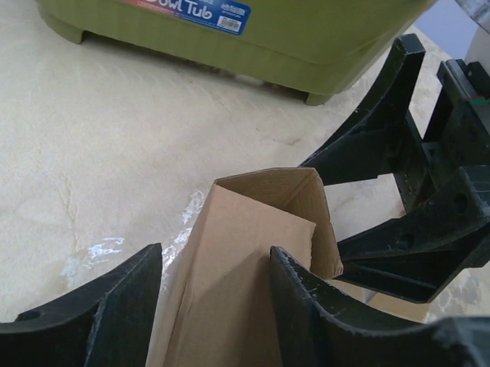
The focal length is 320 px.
Horizontally in the image, which side of the gripper is the green bin at pixel (293, 45) on? Answer in JSON.
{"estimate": "right"}
In the wrist camera image, does the blue label at pixel (210, 12) need to be moved right or left to be at the green bin at pixel (293, 45)? Answer in JSON.
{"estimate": "right"}
